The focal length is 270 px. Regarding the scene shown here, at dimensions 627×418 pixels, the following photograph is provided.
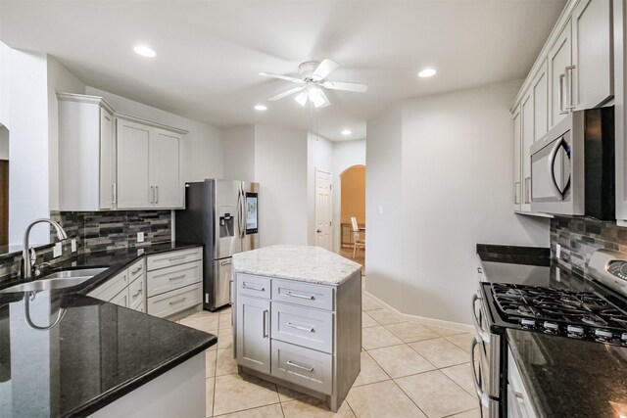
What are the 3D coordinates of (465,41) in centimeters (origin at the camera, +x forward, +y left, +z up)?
(217, -120, 132)

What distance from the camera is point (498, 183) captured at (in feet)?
9.57

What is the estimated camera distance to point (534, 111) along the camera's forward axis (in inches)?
81.7

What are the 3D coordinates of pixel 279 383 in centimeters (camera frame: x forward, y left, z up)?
(207, 26, -132)

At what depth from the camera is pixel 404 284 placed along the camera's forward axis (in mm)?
3375

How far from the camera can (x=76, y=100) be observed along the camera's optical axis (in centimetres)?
250

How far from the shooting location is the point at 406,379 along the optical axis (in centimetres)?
223

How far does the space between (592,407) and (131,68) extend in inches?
142

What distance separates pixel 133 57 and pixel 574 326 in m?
3.47

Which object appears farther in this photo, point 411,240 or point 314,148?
point 314,148

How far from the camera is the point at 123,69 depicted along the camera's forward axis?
2.62 meters

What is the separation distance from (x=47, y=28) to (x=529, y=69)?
159 inches

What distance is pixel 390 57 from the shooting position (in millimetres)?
2400

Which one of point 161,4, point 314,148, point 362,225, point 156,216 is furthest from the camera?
point 362,225

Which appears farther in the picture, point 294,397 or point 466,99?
point 466,99

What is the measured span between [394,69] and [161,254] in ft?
10.3

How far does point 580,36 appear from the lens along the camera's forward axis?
1356 mm

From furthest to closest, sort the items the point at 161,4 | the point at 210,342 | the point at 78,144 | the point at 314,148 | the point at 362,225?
the point at 362,225
the point at 314,148
the point at 78,144
the point at 161,4
the point at 210,342

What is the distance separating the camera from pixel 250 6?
70.3 inches

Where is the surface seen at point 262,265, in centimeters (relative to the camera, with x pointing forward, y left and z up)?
(216, 40, -45)

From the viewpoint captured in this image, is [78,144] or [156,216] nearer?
[78,144]

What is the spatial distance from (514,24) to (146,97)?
147 inches

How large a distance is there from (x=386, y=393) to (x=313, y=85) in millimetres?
2613
